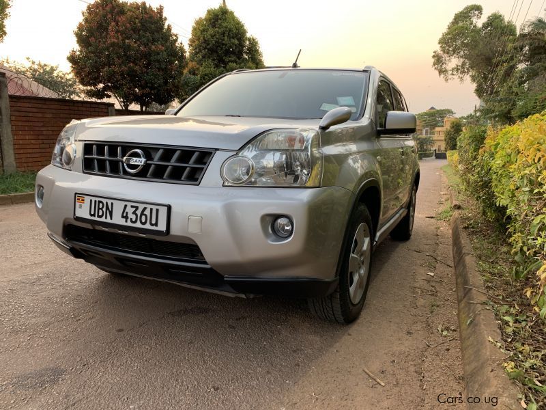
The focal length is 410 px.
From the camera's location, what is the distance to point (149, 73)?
10.9m

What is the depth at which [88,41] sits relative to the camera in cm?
1073

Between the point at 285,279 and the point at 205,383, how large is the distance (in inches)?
24.9

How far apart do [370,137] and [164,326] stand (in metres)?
1.87

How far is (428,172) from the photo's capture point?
19.4 metres

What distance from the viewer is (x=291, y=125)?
2.18 metres

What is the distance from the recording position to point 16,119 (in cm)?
802

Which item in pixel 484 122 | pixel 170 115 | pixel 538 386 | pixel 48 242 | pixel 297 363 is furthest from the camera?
pixel 484 122

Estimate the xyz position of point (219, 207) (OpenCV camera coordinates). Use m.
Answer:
(-0.25, 0.01, 1.88)

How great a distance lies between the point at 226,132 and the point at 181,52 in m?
10.7

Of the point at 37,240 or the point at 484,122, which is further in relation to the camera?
the point at 484,122

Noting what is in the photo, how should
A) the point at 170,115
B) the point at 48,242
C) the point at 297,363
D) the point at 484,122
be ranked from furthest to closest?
the point at 484,122, the point at 48,242, the point at 170,115, the point at 297,363

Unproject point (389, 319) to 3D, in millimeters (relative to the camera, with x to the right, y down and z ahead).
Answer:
(794, 780, 2775)

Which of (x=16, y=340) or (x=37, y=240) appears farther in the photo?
(x=37, y=240)

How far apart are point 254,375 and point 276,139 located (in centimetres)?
119

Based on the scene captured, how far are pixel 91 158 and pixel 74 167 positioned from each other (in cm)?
14

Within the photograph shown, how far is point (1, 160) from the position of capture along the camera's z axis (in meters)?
7.74

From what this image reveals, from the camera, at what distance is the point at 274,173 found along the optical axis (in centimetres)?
196

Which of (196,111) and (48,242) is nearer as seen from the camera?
(196,111)

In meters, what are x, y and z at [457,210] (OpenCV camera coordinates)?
(2.84, 0.09, 6.26)

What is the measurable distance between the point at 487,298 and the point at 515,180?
2.99ft

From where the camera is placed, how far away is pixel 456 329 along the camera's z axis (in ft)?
8.61

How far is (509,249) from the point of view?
370 cm
